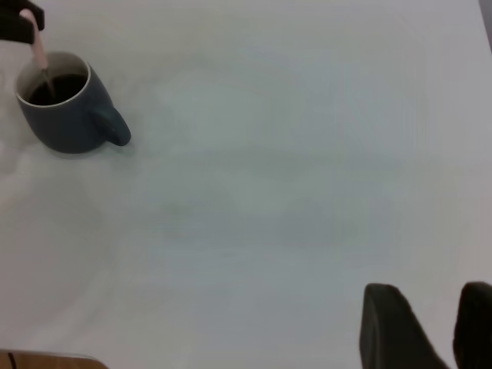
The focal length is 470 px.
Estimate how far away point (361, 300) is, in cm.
47.6
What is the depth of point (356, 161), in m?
0.561
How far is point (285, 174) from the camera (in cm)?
55.2
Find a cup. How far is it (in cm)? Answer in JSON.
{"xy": [74, 126], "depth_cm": 52.4}
